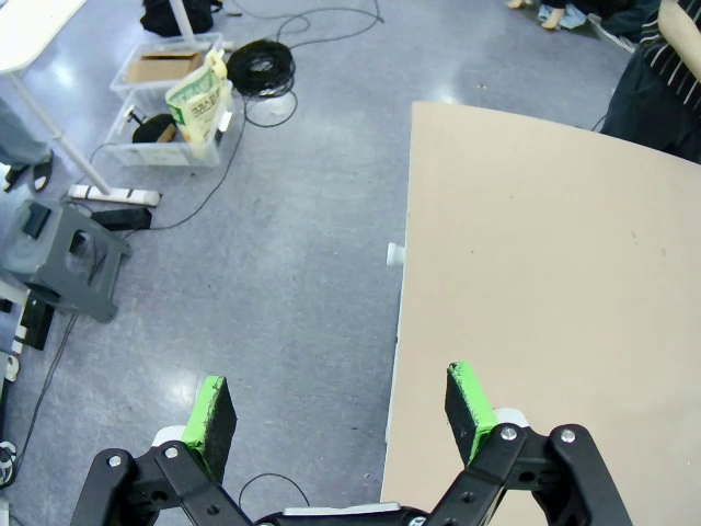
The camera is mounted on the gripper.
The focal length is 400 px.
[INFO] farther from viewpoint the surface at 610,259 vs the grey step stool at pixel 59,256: grey step stool at pixel 59,256
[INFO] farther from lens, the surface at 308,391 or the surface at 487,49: surface at 487,49
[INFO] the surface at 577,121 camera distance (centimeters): 168
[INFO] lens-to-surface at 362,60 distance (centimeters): 185
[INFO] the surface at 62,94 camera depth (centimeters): 199
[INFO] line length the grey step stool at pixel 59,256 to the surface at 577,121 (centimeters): 233
